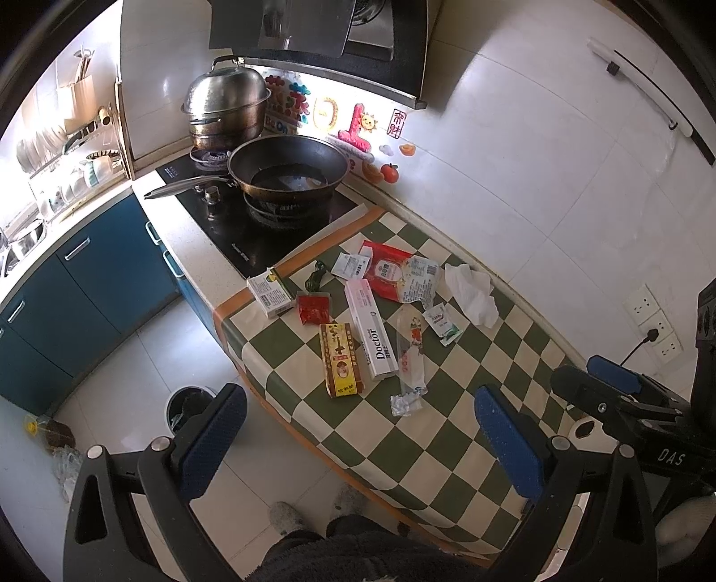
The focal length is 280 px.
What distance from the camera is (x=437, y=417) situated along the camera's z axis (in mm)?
470

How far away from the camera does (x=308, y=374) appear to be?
0.470m

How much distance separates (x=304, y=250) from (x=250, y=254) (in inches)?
5.01

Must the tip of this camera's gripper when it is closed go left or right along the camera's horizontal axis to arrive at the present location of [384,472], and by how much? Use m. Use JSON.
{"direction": "right", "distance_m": 0.044}

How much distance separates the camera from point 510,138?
0.434 m

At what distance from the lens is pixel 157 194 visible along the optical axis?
428 mm

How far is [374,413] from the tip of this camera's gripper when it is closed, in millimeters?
361

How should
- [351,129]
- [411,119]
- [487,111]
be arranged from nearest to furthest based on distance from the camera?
1. [487,111]
2. [411,119]
3. [351,129]

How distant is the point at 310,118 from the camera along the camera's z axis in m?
0.735

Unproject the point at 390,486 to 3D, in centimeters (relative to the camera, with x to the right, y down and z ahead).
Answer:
(5.6, 31.1, 39.1)

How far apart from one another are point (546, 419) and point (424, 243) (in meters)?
0.563

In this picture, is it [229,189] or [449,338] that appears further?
[229,189]

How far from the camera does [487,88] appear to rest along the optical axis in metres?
0.390

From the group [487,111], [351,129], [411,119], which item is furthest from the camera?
[351,129]

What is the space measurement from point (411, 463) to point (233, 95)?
100.8 centimetres

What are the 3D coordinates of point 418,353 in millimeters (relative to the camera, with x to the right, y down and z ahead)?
(121, 98, 537)

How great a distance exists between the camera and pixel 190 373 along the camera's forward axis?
1.078 m

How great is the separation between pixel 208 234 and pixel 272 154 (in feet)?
0.964

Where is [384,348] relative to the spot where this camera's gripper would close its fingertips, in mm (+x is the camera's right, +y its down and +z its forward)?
(48, 46, 363)

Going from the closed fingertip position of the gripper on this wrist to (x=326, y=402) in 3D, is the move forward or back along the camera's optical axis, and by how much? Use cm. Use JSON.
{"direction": "forward", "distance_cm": 31.8}

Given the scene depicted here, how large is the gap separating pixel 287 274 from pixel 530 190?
57.4 centimetres

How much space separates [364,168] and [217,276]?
51.8cm

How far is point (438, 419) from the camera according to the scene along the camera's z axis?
0.467 m

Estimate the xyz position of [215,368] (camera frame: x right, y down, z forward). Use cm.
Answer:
(-66.2, 29.7, 112.6)

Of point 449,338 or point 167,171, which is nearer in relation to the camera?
point 449,338

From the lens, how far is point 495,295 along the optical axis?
66.2 centimetres

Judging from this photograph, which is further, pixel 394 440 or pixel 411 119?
pixel 411 119
